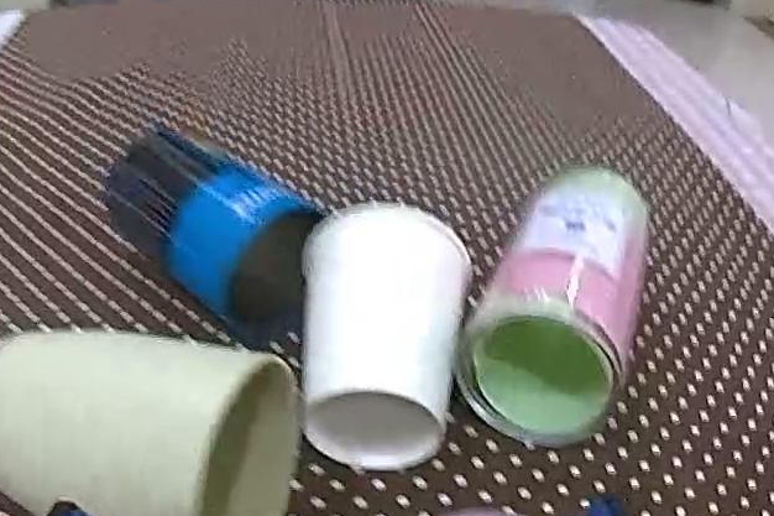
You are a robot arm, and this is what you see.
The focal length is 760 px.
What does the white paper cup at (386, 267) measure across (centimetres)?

5.8

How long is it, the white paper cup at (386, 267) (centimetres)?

10.7

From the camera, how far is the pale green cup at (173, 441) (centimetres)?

21.0

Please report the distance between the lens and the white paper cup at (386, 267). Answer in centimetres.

29.7

